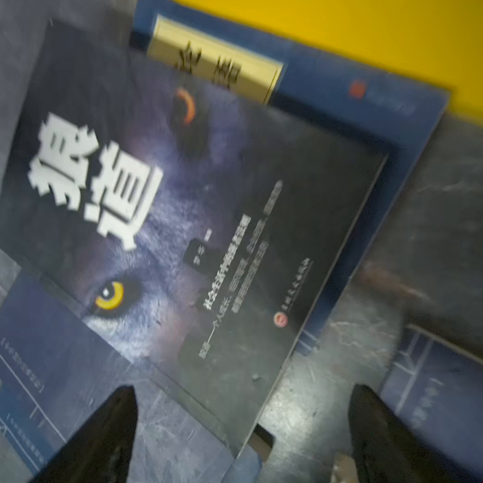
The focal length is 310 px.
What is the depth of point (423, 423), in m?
0.138
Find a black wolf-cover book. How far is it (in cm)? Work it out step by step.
Position in the image: (179, 205)
Opposite edges: (98, 333), (219, 87)
Size in pixels = sqrt((219 - 98)^2 + (333 - 87)^2) = 274 px
Real size: about 14.2 cm
Distance = focal length * real size / size in pixels = 310 * 14.2 / 274 = 16.1 cm
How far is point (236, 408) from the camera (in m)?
0.149
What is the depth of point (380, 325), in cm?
15.4
